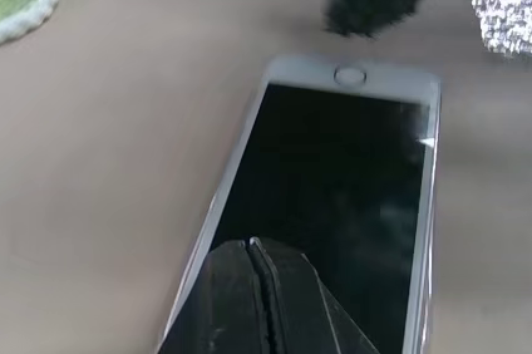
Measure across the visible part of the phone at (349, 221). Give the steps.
Physical size ≈ 5.7 cm
Edges: (222, 175), (431, 251)
Apparent size = √((431 - 222)² + (251 - 175)²) = 222 px
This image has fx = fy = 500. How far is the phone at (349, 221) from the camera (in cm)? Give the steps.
Depth = focal length · physical size / apparent size = 500 · 5.7 / 222 = 12.8 cm
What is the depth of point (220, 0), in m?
0.208
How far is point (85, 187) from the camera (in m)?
0.146
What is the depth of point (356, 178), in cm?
13.4
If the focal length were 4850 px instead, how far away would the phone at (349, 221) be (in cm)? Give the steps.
Depth = focal length · physical size / apparent size = 4850 · 5.7 / 222 = 124.5 cm
